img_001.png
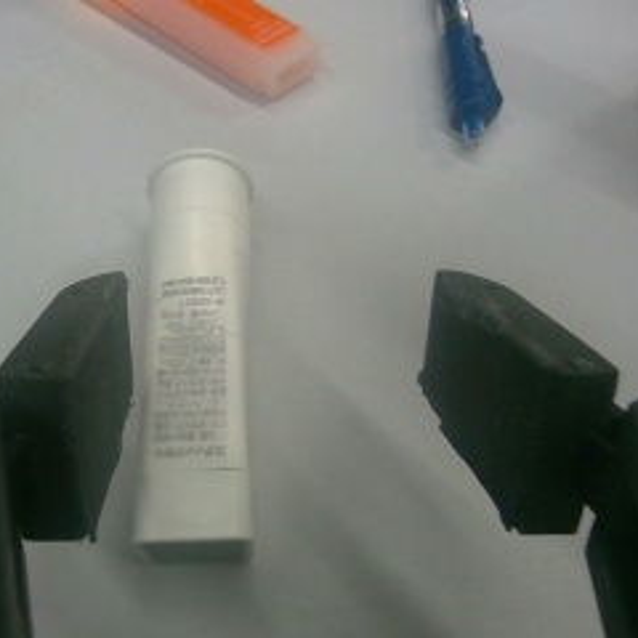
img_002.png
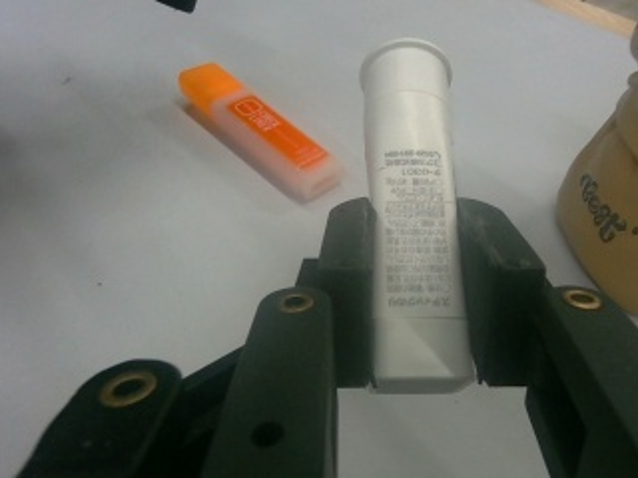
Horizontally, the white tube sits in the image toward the right.
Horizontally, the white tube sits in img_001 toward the left.
